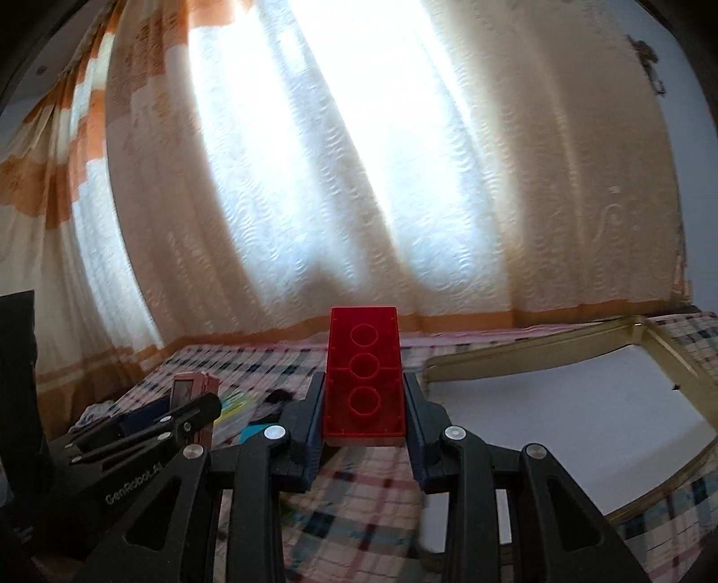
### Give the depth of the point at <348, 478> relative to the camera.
Approximately 21.2 centimeters.

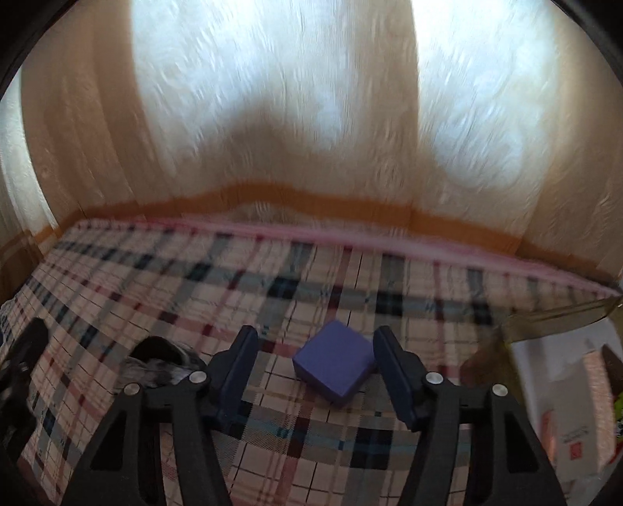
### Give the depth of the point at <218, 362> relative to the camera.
Approximately 8.2 centimeters.

